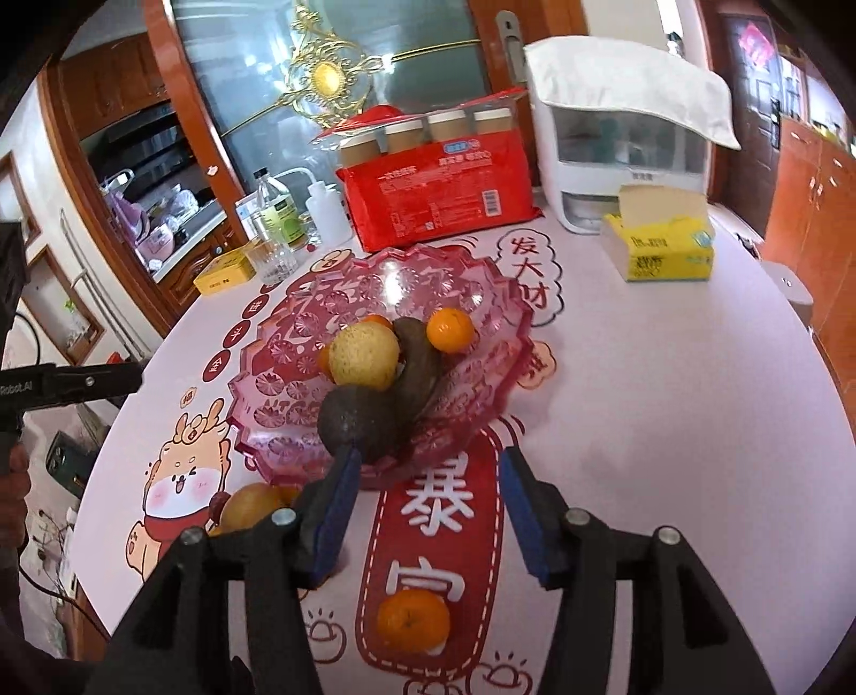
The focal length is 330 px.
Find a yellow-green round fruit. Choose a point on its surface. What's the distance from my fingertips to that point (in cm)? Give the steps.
Where the fingertips would meet: at (431, 458), depth ≈ 12.9 cm
Yellow-green round fruit: at (364, 353), depth ≈ 24.7 cm
Forward = object depth − fingertip depth = 24.7 − 12.9 = 11.8 cm
Right of the fingertips ≈ -5.1 cm
Down from the fingertips ≈ -4.8 cm
Total distance = √(forward² + right² + down²) = √(11.8² + (-5.1)² + (-4.8)²) = 13.7 cm
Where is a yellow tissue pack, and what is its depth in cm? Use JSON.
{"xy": [652, 242], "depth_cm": 29.2}
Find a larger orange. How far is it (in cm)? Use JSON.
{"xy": [414, 621], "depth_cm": 14.6}
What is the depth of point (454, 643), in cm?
15.8
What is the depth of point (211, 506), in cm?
23.4
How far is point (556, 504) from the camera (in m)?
0.084
